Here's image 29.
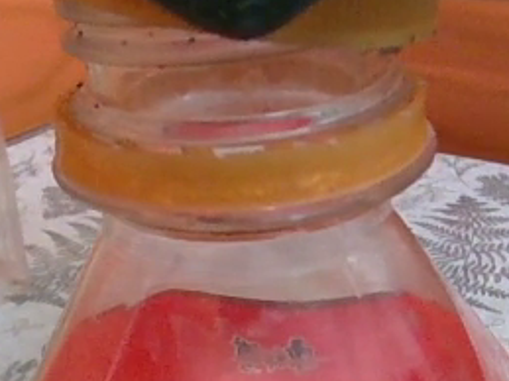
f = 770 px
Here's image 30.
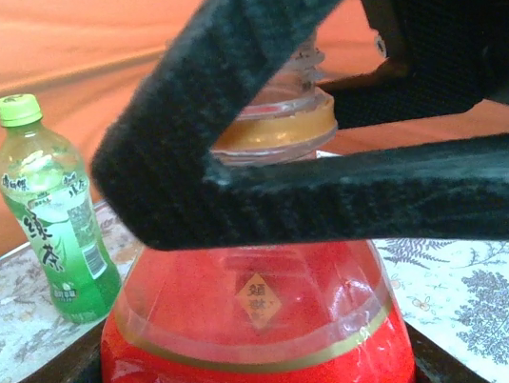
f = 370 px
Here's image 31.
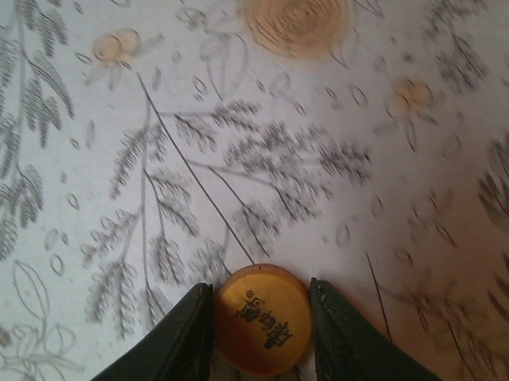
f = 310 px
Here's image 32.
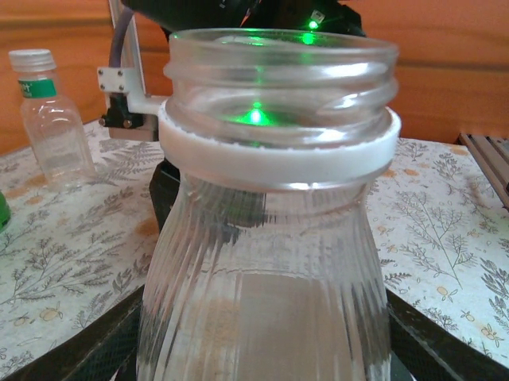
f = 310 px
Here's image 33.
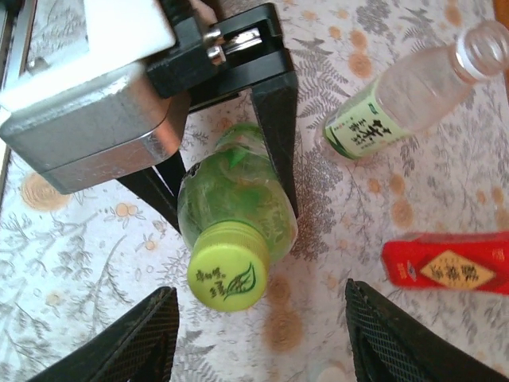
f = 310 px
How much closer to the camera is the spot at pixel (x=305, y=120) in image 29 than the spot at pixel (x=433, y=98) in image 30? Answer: 2.1 centimeters
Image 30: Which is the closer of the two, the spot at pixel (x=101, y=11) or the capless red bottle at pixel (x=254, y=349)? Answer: the capless red bottle at pixel (x=254, y=349)
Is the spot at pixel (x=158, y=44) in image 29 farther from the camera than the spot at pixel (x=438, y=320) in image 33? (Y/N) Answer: N
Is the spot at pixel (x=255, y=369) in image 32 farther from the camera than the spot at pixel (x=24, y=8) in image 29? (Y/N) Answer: N
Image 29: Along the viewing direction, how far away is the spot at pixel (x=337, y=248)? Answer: 7.5 centimeters
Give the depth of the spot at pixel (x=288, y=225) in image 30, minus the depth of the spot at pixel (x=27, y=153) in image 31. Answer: -6.0 centimeters
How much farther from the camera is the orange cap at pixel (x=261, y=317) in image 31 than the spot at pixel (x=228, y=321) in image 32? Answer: 2.1 centimeters
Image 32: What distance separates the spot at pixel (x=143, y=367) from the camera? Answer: 7.0 centimeters
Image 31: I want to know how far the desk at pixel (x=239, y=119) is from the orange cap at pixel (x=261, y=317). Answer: 6.5 centimeters
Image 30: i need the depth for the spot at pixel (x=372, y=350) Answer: 6.6 centimeters
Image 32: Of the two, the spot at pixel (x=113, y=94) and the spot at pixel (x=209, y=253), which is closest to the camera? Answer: the spot at pixel (x=209, y=253)
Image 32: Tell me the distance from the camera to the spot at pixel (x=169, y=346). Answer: 6.9 centimeters
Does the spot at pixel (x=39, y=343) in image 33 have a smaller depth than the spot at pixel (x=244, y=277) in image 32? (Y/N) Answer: N
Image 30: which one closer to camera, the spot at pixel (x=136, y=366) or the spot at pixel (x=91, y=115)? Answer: the spot at pixel (x=136, y=366)
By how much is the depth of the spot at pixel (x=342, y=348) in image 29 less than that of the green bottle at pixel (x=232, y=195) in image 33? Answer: 6.6 centimeters
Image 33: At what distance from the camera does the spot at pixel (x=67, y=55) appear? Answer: 8.0 centimeters
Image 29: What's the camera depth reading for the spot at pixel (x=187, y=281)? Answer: 7.4 centimeters
